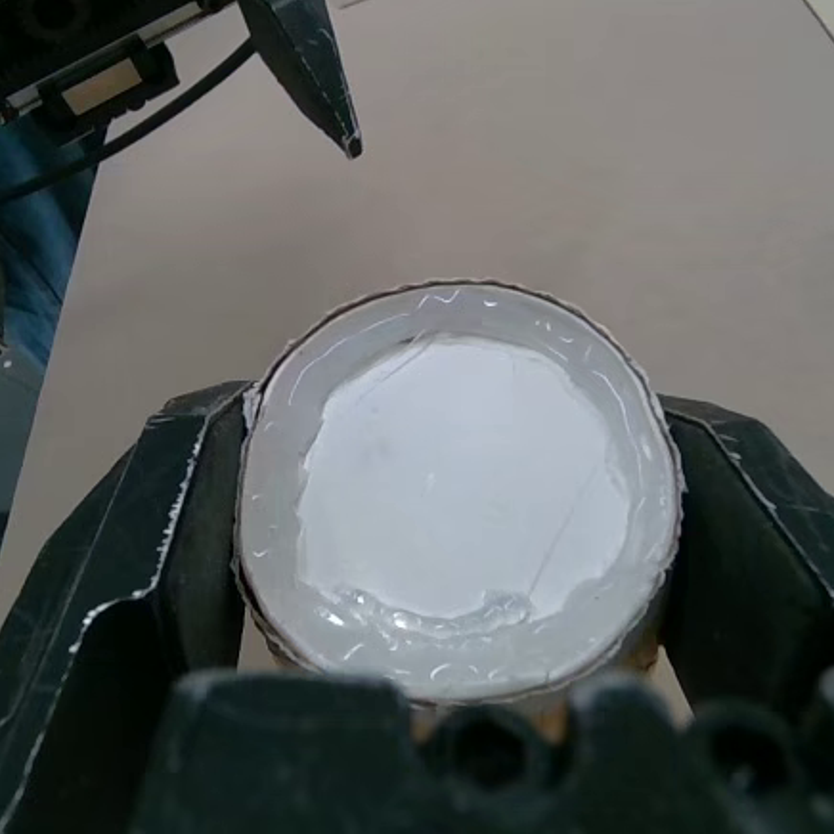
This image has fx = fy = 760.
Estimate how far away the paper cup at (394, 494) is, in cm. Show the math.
True size ≈ 4.7 cm
Edge pixels: (241, 494), (680, 494)
Size in the image = 680 - 241 = 439 px
Distance = focal length * true size / size in the image = 760 * 4.7 / 439 = 8.1 cm
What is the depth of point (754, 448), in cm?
7.6
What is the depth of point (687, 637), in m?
0.079
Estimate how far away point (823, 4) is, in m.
0.387
